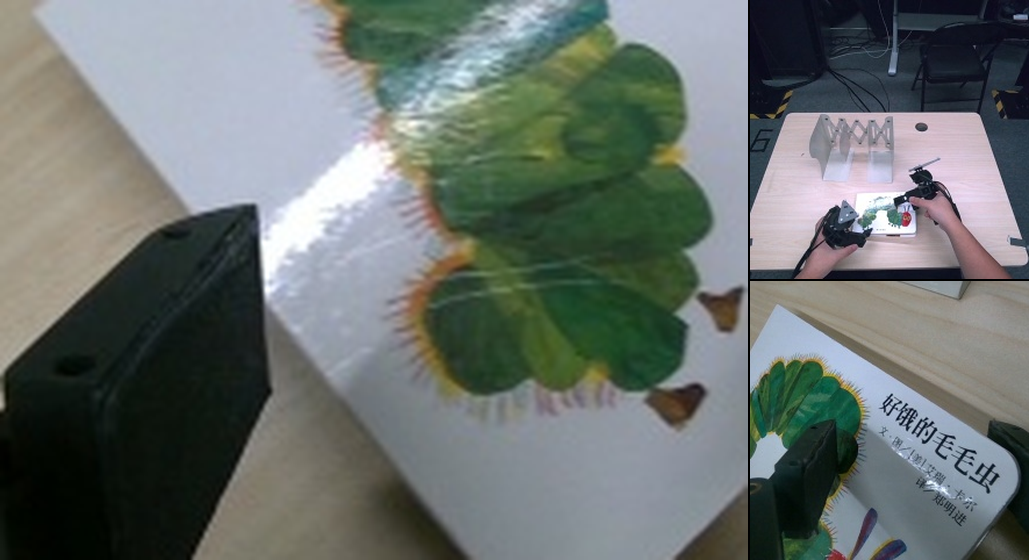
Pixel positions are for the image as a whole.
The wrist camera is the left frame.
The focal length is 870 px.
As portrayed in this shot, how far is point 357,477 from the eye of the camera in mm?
130

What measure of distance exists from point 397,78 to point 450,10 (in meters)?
0.015

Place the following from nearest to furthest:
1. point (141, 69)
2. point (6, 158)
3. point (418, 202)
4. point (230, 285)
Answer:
point (230, 285), point (418, 202), point (141, 69), point (6, 158)

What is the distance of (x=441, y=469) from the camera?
0.324 ft

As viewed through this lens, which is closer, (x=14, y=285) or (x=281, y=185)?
(x=281, y=185)

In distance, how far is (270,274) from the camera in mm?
112

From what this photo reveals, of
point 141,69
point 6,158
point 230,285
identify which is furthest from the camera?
point 6,158

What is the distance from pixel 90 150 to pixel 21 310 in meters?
0.030

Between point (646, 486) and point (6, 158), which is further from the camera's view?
point (6, 158)

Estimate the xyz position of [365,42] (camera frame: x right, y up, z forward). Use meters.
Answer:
(-0.001, 0.035, 0.127)

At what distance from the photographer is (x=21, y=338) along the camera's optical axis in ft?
0.479

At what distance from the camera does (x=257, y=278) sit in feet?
0.319

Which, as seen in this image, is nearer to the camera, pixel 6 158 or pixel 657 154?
pixel 657 154

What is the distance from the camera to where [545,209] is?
0.356 feet

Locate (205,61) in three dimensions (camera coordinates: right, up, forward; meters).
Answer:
(-0.025, 0.033, 0.132)

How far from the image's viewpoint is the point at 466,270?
107 millimetres

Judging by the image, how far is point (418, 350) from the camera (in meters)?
0.104

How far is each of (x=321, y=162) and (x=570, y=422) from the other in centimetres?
4.8

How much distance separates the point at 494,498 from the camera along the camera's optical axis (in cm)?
9.7

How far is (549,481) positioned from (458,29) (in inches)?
2.59

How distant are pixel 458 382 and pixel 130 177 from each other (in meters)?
0.080

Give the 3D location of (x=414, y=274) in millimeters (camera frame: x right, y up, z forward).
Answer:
(5, 1, 108)

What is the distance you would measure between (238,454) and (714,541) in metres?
0.070
